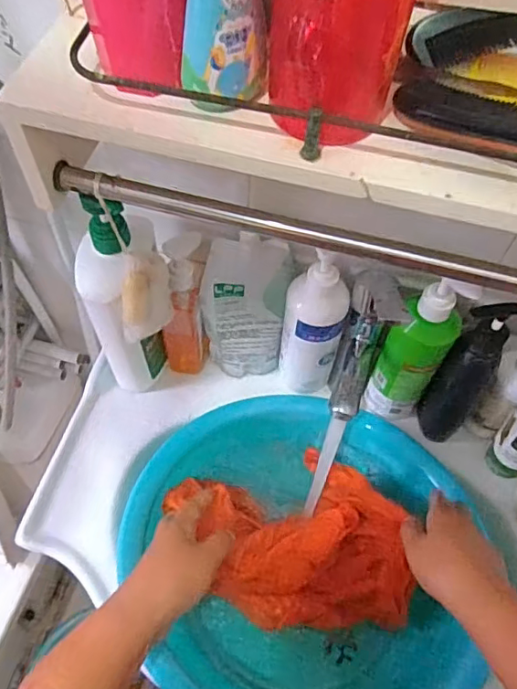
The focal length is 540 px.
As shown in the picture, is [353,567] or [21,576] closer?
[353,567]

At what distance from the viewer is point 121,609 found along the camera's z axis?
0.388 meters

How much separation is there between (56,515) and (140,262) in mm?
314

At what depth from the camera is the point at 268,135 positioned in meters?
0.355

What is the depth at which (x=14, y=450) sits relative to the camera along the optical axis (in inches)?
35.10

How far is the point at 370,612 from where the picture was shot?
57.3 centimetres

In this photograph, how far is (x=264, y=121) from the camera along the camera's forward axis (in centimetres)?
36.3

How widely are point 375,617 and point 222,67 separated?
53.4 cm

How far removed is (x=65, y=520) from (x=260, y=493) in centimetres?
22.2

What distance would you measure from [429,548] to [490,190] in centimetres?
29.9

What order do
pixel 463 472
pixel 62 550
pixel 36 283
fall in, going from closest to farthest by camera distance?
pixel 62 550
pixel 463 472
pixel 36 283

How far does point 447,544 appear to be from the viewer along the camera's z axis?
46.6 cm

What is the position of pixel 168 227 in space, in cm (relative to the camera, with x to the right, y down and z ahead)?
(-10.2, -13.3, 61.9)

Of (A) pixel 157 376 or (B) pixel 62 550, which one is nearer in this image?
(B) pixel 62 550

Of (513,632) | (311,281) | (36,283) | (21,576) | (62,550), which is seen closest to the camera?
(513,632)

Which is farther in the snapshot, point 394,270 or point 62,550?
point 62,550

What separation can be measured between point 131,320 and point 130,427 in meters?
0.204

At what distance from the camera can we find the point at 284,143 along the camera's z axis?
35.2 cm

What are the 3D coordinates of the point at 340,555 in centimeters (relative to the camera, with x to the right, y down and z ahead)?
(8.8, 22.5, 58.2)

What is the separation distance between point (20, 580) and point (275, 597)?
660 mm

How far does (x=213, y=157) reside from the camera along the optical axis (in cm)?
34.9

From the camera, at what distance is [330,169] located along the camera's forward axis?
0.344 m

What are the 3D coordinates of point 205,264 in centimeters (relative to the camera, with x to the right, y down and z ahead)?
(-5.5, -8.4, 57.0)
